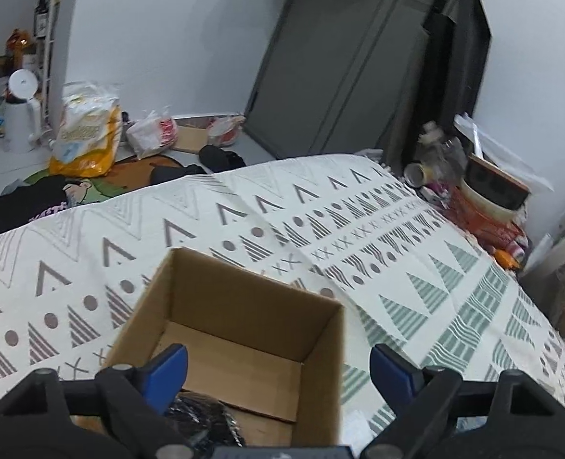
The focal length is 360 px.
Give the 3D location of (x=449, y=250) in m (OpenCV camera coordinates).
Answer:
(0.309, 0.035, 0.613)

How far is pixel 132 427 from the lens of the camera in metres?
0.063

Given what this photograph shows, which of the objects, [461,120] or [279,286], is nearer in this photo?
[279,286]

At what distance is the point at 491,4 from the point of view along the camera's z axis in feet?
2.808

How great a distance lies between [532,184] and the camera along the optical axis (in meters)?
0.728

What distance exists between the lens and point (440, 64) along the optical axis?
2.452 ft

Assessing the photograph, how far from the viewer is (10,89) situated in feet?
3.019

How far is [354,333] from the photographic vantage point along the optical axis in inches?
15.47

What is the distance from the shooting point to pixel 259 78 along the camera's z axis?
65.04 inches

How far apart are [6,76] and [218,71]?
1.214 meters

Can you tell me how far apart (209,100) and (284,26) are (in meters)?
0.493

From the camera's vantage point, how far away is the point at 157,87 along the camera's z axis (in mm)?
1303

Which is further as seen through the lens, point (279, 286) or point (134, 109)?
point (134, 109)

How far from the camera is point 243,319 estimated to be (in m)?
0.319

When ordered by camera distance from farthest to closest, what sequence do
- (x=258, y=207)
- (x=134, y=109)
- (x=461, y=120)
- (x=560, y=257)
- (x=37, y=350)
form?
(x=134, y=109)
(x=461, y=120)
(x=560, y=257)
(x=258, y=207)
(x=37, y=350)

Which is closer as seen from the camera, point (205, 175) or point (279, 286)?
point (279, 286)

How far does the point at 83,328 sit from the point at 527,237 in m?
1.196

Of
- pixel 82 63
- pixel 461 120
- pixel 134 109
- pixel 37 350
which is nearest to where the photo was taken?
pixel 37 350

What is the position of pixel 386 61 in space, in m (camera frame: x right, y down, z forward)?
(0.385, -0.636, 1.198)

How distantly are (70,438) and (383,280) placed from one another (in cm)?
47.9

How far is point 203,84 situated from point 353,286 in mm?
1300

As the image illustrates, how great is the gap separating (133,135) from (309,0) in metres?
0.944

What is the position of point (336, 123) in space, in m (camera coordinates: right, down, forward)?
(0.220, -0.439, 1.427)
